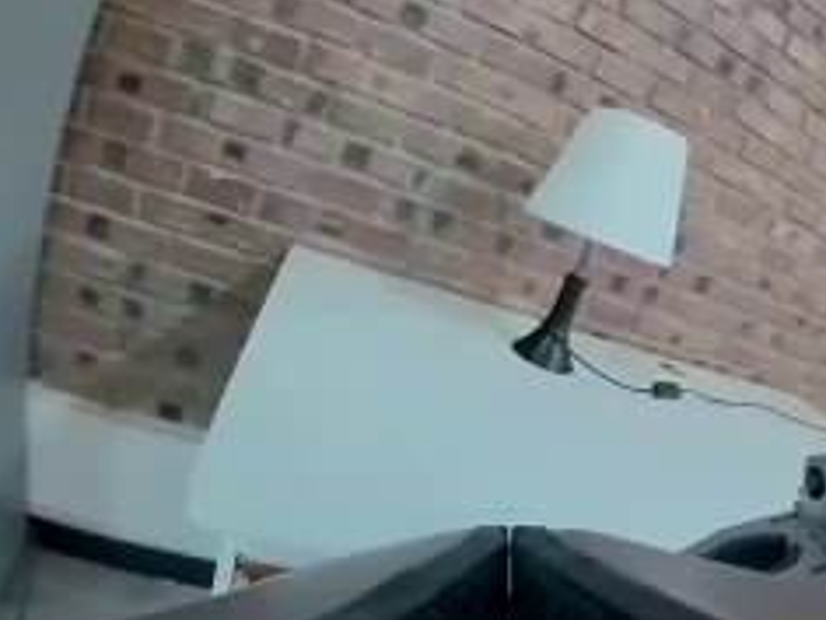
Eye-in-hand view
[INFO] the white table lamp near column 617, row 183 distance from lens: 65 cm
